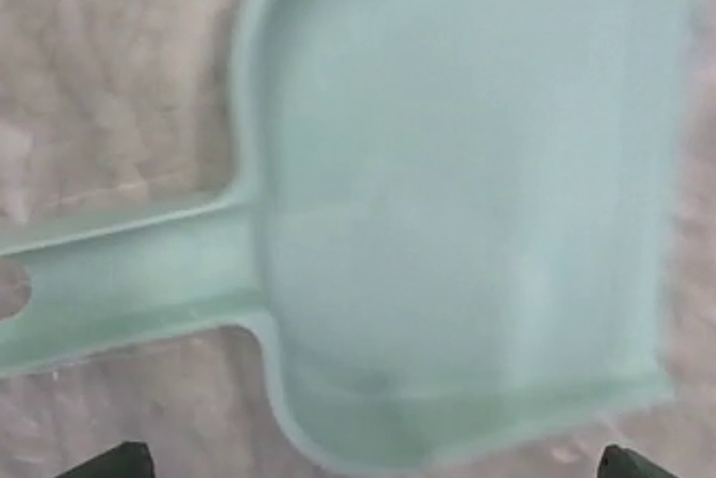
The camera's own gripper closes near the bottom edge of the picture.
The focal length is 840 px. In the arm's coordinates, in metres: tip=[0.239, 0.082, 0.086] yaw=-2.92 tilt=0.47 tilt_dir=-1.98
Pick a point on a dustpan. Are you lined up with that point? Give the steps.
Dustpan: at (481, 181)
Spot straight below the gripper: (292, 293)
Error right in the picture ≈ 0.052 m
Error up in the picture ≈ 0.025 m
Picture right, in the arm's axes = (cos(yaw), sin(yaw)) = (cos(-2.92), sin(-2.92)) = (-0.976, -0.220)
Picture up, in the arm's axes = (-sin(yaw), cos(yaw)) = (0.220, -0.976)
Move = error right × picture right + error up × picture up = 0.052 × (-0.976, -0.220) + 0.025 × (0.220, -0.976) = (-0.045, -0.036) m
Target = tip + move = (0.239, 0.082) + (-0.045, -0.036) = (0.194, 0.046) m
Length of the move = √((-0.045)² + (-0.036)²) = 0.058 m
Lined up (within 0.02 m)? 0.058 ≥ 0.02, so no
